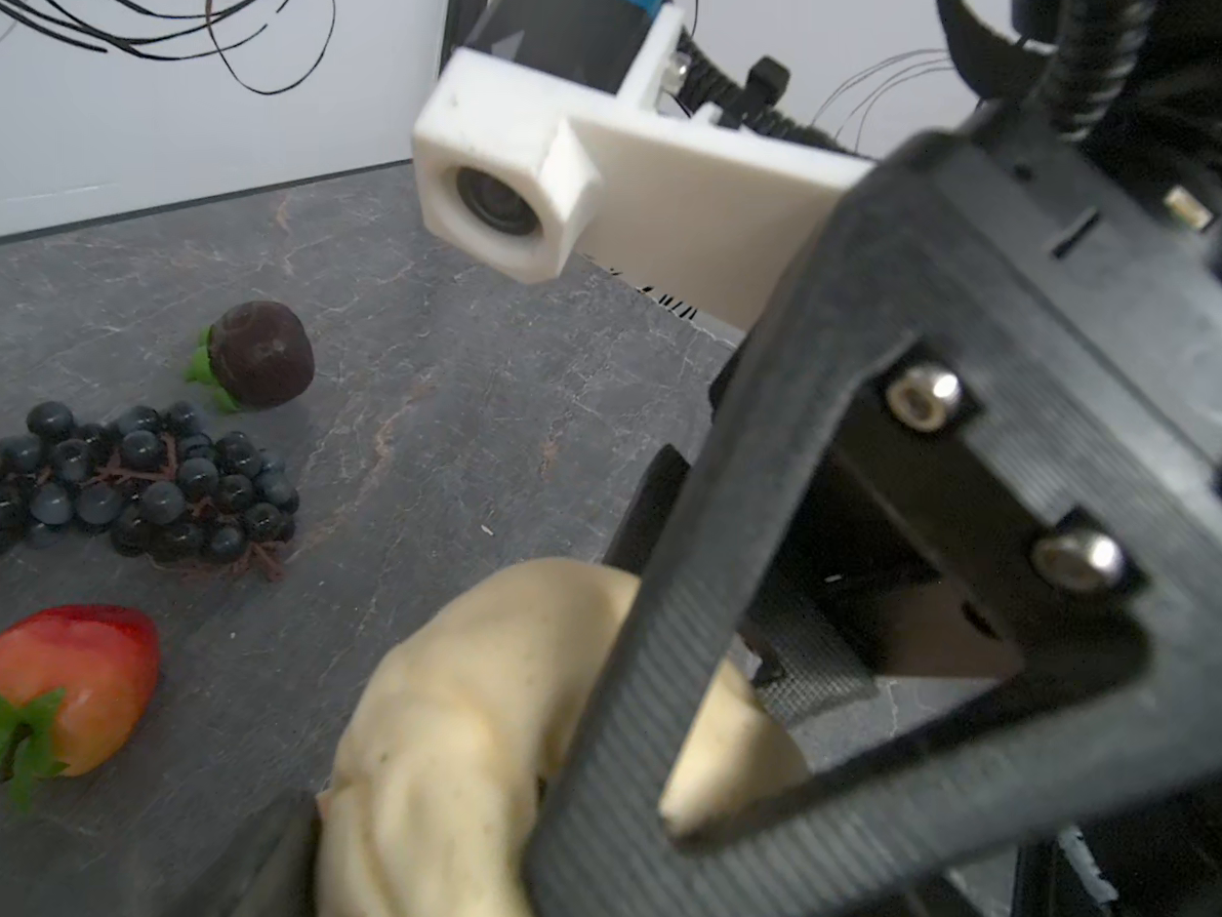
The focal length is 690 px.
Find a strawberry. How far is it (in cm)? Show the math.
Pixel: (58, 688)
Endpoints: (17, 623), (97, 765)
Apparent size = √((97 − 17)² + (765 − 623)²) = 163 px
Real size ≈ 5.7 cm
Depth = focal length × real size ÷ apparent size = 690 × 5.7 ÷ 163 = 24.1 cm
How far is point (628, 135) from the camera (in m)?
0.12
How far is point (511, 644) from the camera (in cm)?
8.9
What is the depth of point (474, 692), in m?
0.08
